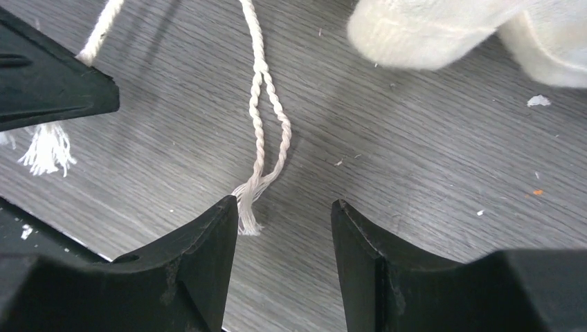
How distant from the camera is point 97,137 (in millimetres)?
178

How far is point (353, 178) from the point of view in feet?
0.531

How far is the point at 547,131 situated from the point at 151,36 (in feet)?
0.721

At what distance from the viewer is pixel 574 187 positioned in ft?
0.490

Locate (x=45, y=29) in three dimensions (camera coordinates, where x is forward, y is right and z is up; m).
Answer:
(0.179, -0.148, 0.085)

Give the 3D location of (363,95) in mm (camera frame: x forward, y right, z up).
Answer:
(160, 39, 40)

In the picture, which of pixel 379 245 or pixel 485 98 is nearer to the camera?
pixel 379 245

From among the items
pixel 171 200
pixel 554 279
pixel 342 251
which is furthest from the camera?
pixel 171 200

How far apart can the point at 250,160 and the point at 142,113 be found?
0.070 m

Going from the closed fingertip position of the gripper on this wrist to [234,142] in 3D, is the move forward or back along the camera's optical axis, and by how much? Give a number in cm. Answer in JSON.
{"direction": "forward", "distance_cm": 1.9}

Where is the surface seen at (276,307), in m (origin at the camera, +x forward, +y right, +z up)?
(0.169, -0.008, -0.078)

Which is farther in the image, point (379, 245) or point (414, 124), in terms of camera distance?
point (414, 124)

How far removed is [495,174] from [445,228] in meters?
0.038

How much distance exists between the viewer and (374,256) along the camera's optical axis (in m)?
0.078

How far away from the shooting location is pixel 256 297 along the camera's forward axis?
170 millimetres

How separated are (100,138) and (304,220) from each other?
0.428 feet

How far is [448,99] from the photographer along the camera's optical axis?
0.507 feet

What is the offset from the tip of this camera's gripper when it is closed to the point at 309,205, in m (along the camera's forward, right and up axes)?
(0.016, 0.014, -0.002)

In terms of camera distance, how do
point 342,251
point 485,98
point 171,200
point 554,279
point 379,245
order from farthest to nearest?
point 171,200, point 485,98, point 342,251, point 379,245, point 554,279

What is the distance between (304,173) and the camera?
0.541 feet

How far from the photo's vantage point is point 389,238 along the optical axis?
94 mm

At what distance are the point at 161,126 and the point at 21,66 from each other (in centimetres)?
6.9

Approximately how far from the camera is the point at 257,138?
0.167m

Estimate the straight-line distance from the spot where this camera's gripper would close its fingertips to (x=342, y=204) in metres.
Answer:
0.031

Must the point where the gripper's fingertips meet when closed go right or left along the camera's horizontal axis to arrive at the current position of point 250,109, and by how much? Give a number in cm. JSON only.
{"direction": "left", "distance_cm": 1.9}

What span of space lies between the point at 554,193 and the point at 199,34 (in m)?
0.207

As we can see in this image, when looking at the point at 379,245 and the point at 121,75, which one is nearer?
the point at 379,245
